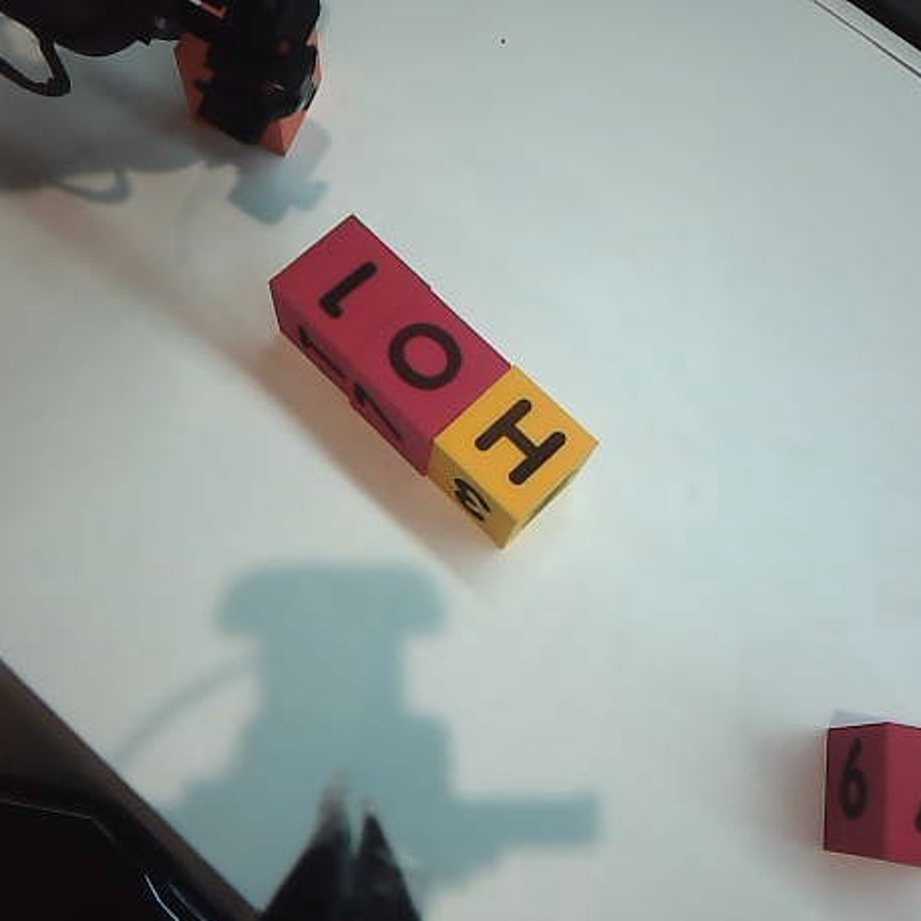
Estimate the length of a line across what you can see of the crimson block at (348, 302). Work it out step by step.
True size ≈ 4.6 cm
Endpoints: (302, 256), (377, 331)
Size in the image = sqrt((377 - 302)^2 + (331 - 256)^2) = 106 px
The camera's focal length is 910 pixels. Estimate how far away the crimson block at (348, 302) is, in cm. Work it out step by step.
Distance from the camera = focal length * true size / size in the image = 910 * 4.6 / 106 = 39.5 cm
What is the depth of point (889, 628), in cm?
41.7
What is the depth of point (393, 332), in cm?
37.3
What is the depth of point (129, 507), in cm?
41.1
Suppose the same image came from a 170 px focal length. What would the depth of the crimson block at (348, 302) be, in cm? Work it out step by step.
Distance from the camera = focal length * true size / size in the image = 170 * 4.6 / 106 = 7.4 cm
